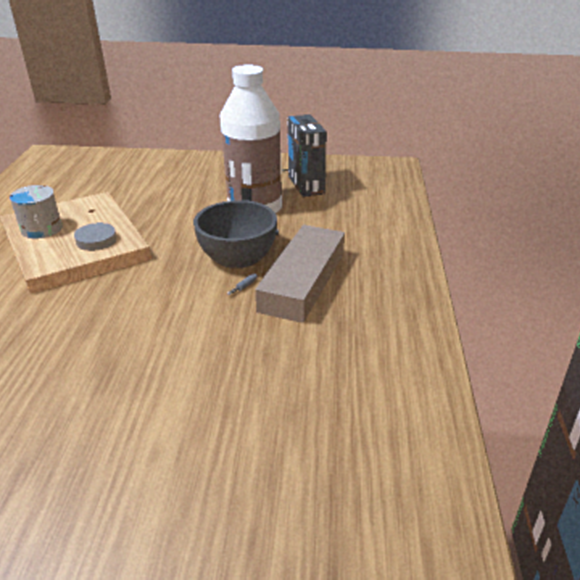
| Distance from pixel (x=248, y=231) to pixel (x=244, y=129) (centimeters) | 10.3 centimeters |
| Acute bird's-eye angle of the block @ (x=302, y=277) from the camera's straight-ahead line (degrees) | 22 deg |
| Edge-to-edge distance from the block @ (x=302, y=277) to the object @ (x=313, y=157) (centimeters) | 10.9 centimeters |
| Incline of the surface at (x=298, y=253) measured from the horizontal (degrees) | 0 deg |
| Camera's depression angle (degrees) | 36 deg |
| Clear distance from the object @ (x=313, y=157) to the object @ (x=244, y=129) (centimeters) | 2.7 centimeters |
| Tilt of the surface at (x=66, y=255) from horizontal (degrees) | 0 deg |
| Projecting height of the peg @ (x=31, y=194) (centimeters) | 3.9 centimeters |
